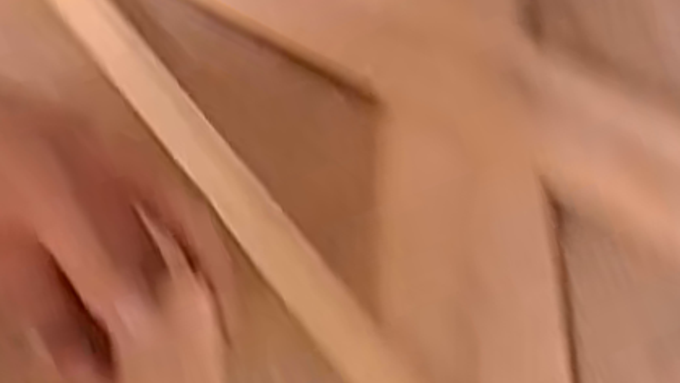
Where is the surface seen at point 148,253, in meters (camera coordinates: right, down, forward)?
(-0.069, 0.023, 0.394)

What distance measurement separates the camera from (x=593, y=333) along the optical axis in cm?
66.9

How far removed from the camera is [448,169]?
2.462 ft

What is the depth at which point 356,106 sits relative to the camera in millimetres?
793

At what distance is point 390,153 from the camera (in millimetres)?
760

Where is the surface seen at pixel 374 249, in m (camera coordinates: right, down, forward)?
(0.023, 0.039, 0.709)

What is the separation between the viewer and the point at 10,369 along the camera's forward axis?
65.6 cm

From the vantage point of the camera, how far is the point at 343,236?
2.372 feet

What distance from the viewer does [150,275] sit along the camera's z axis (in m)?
0.391

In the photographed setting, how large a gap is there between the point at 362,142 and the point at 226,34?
163mm

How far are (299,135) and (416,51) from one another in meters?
0.112

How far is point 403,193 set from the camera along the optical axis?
0.736 meters

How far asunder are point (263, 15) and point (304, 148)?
0.445 feet

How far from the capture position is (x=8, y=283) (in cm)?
67.9

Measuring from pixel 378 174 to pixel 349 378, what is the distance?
6.38 inches

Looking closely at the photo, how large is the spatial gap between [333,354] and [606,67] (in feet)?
1.055

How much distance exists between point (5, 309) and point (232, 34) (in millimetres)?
294

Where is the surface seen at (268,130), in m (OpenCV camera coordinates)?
(-0.052, -0.046, 0.801)
